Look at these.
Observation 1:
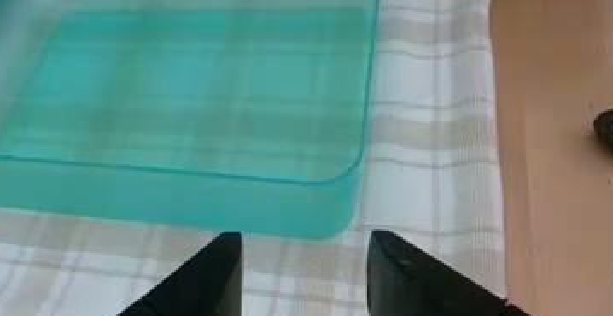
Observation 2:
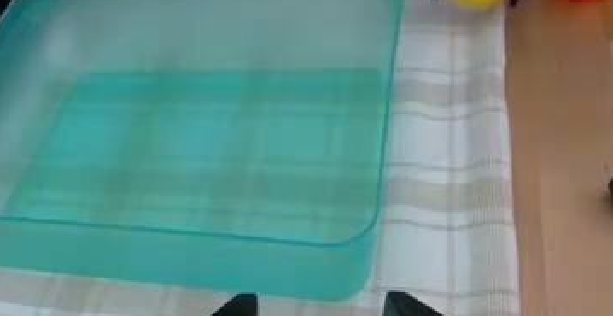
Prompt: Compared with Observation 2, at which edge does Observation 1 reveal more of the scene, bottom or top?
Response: bottom

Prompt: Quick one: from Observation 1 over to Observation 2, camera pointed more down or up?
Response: up

